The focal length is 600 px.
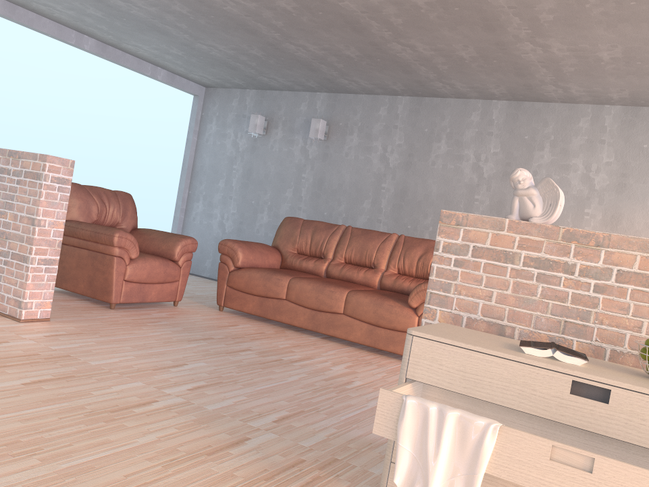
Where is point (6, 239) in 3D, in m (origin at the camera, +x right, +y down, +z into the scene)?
(-2.04, -0.03, 3.87)

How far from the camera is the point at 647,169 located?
533 centimetres

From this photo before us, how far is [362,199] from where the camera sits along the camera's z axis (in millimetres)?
6710

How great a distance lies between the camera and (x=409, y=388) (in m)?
2.00

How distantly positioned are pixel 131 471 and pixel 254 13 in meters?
3.74

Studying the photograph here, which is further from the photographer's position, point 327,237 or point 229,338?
point 327,237

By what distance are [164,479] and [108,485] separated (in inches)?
7.0

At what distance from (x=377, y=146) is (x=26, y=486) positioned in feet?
17.7

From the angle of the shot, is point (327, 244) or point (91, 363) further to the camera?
point (327, 244)

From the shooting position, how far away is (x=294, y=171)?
718 centimetres

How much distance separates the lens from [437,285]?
8.01 ft

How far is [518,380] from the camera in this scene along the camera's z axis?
182 centimetres

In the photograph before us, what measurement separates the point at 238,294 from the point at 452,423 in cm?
379

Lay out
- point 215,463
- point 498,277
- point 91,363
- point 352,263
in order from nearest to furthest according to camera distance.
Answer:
point 215,463 → point 498,277 → point 91,363 → point 352,263

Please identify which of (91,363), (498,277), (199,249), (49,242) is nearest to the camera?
(498,277)

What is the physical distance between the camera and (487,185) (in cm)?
603

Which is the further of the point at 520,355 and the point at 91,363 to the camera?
the point at 91,363

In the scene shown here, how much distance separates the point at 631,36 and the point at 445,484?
341 cm

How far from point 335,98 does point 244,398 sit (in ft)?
15.5

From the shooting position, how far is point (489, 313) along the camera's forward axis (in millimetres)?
2332

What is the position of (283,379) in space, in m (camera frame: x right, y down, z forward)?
(-0.23, 0.78, 3.45)

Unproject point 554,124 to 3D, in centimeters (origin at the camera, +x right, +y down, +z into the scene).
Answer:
(222, -115, 575)

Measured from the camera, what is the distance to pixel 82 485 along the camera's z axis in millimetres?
1839
